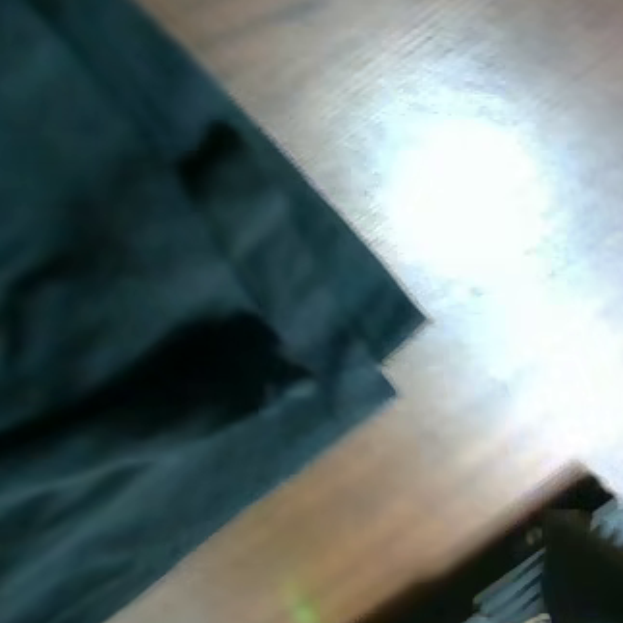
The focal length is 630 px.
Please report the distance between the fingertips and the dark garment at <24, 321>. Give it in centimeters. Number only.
13.3
